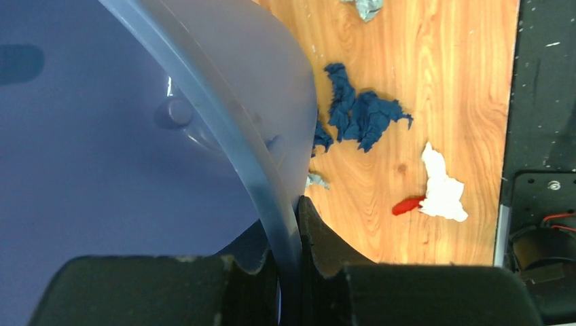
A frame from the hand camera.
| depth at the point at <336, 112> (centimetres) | 37.8 |
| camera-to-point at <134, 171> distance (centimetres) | 20.4 |
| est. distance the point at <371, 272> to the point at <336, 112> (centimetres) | 35.7 |
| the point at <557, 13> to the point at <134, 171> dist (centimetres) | 38.8 |
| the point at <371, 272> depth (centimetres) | 3.3 |
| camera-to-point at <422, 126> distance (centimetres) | 36.4 |
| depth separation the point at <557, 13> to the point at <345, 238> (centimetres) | 23.2 |
